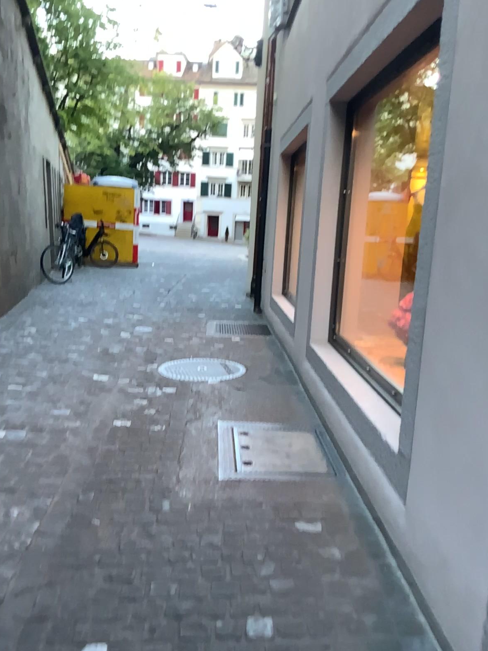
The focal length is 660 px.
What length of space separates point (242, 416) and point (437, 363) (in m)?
2.18

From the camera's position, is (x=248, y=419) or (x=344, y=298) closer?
(x=248, y=419)

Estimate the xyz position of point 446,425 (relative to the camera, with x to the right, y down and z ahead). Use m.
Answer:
(0.61, 0.30, 1.98)

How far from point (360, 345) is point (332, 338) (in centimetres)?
63

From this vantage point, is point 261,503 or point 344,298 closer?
point 261,503

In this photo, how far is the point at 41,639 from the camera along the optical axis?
1943mm

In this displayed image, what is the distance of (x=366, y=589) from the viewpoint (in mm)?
2221

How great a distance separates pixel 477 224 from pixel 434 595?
1119 mm

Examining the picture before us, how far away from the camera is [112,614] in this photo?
2.07 m

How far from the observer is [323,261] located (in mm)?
4936

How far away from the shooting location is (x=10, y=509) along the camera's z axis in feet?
9.07

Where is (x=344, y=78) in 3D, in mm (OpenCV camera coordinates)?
(585, -1432, 3835)

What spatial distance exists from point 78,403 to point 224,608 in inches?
94.9

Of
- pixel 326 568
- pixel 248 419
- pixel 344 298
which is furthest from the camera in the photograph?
pixel 344 298

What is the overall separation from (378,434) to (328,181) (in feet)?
8.18

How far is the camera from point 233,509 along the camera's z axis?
2.80 meters

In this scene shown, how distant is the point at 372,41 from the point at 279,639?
267 cm

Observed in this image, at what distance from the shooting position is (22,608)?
2097 millimetres

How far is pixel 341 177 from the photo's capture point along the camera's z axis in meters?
4.68

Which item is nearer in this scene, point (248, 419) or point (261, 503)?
point (261, 503)

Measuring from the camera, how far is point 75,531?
8.54 feet

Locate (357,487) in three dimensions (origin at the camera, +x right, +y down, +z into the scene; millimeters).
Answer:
(533, 762, 3085)

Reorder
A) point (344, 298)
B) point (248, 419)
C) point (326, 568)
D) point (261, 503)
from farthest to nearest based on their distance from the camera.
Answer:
point (344, 298) → point (248, 419) → point (261, 503) → point (326, 568)
